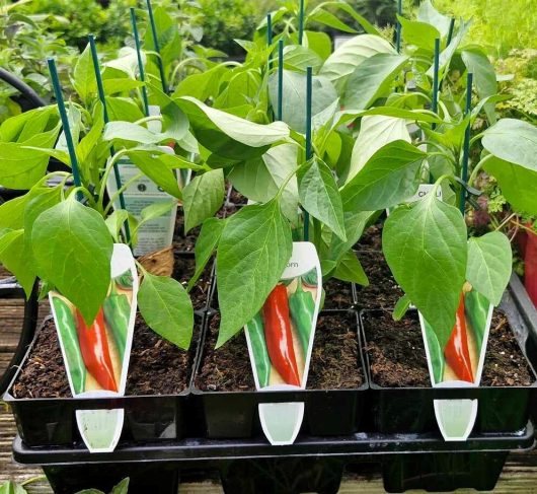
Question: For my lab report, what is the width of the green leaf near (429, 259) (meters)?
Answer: 0.041 m wide.

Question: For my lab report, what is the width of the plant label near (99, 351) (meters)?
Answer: 0.041 m wide.

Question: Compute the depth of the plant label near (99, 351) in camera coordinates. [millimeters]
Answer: Roughly 551 mm.

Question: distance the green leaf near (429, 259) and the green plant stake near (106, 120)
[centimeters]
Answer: I'd say 23.2 cm.

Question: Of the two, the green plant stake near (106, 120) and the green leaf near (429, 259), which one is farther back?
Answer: The green plant stake is farther.

